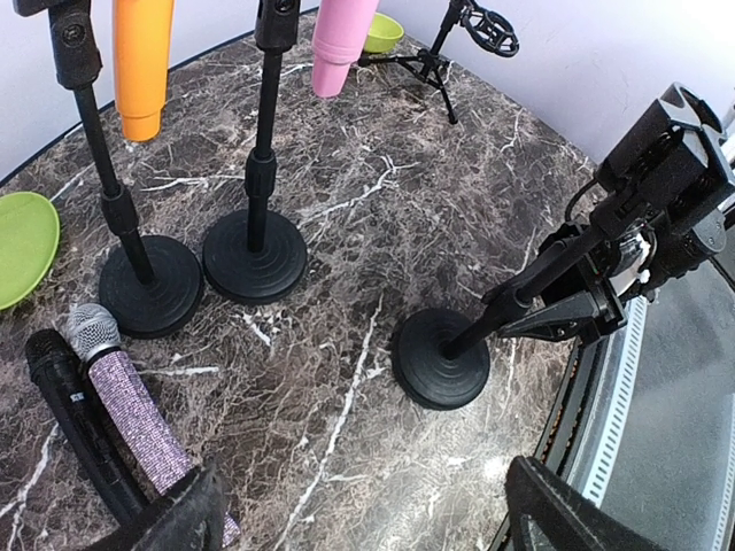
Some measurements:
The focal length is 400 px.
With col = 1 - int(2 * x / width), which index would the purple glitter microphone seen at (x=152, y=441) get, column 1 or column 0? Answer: Column 1.
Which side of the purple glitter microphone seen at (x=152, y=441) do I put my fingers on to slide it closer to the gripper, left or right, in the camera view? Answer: Left.
